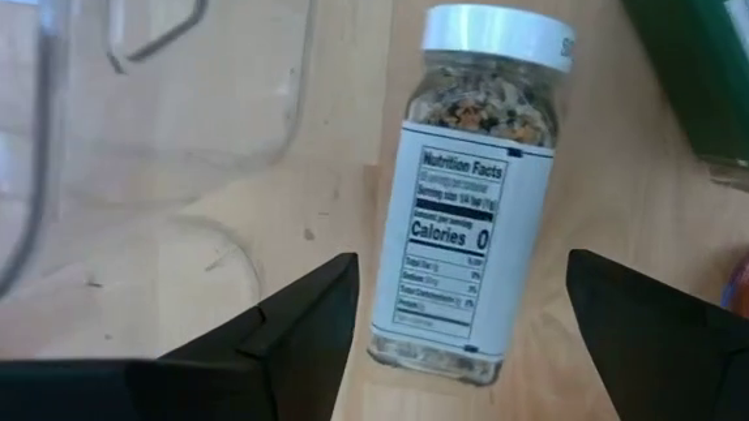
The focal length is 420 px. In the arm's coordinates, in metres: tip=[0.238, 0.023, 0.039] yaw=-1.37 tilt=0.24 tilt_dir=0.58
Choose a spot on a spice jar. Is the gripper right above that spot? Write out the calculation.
Spice jar: at (469, 200)
Going straight down, the gripper lands at: (460, 260)
Offset right in the picture ≈ 0.002 m
Offset up in the picture ≈ 0.016 m
Picture right, in the arm's axes = (cos(yaw), sin(yaw)) = (cos(-1.37), sin(-1.37)) = (0.199, -0.980)
Picture up, in the arm's axes = (-sin(yaw), cos(yaw)) = (0.980, 0.199)
Move = offset right × picture right + offset up × picture up = 0.002 × (0.199, -0.980) + 0.016 × (0.980, 0.199) = (0.016, 0.001) m
Target = tip + move = (0.238, 0.023) + (0.016, 0.001) = (0.254, 0.024) m
Length of the move = √(0.016² + 0.001²) = 0.016 m
Lined up (within 0.02 m)? 0.016 < 0.02, so yes
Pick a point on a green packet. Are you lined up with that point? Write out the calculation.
Green packet: at (731, 56)
Going straight down, the gripper lands at: (460, 260)
Offset right in the picture ≈ 0.065 m
Offset up in the picture ≈ 0.051 m
Picture right, in the arm's axes = (cos(yaw), sin(yaw)) = (cos(-1.37), sin(-1.37)) = (0.199, -0.980)
Picture up, in the arm's axes = (-sin(yaw), cos(yaw)) = (0.980, 0.199)
Move = offset right × picture right + offset up × picture up = 0.065 × (0.199, -0.980) + 0.051 × (0.980, 0.199) = (0.063, -0.054) m
Target = tip + move = (0.238, 0.023) + (0.063, -0.054) = (0.301, -0.031) m
Length of the move = √(0.063² + (-0.054)²) = 0.083 m
Lined up (within 0.02 m)? 0.083 ≥ 0.02, so no
